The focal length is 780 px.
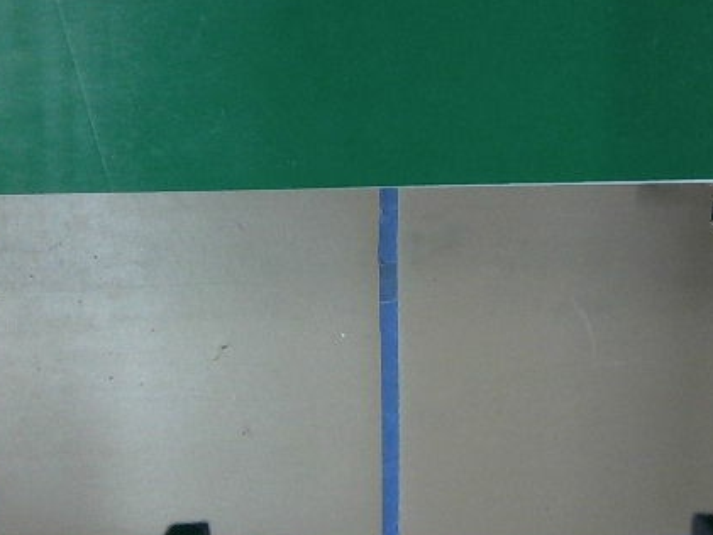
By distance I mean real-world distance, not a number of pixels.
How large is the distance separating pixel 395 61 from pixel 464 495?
26.2 cm

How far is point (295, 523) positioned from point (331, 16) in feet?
0.974

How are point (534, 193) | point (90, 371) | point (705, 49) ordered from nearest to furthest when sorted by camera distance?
point (705, 49) < point (534, 193) < point (90, 371)

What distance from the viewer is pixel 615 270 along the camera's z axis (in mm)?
430

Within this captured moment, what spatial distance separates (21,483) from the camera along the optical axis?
18.66 inches

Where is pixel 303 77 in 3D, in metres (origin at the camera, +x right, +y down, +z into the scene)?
(-0.023, -0.084, 0.343)

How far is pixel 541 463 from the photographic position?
45.9 centimetres

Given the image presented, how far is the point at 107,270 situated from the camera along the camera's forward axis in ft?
1.446

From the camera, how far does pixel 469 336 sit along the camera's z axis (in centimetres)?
44.2

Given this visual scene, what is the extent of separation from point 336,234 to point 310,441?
0.124 metres

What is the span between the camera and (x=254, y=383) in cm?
45.4

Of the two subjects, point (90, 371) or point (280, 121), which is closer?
point (280, 121)

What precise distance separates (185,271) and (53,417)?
0.119 metres

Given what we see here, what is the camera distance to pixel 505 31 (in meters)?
0.335

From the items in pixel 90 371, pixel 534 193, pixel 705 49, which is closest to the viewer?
pixel 705 49

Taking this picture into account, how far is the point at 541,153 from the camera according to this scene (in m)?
0.345

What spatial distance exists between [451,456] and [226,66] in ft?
0.841

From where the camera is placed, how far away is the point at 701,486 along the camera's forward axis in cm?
45.9

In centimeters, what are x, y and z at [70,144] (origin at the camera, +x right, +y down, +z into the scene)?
(-12.7, -5.5, 35.4)

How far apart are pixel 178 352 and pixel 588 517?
0.854ft

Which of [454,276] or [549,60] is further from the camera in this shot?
[454,276]

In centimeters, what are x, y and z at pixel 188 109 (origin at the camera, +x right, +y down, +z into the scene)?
(-7.4, -7.0, 34.8)

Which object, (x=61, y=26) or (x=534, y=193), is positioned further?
(x=534, y=193)
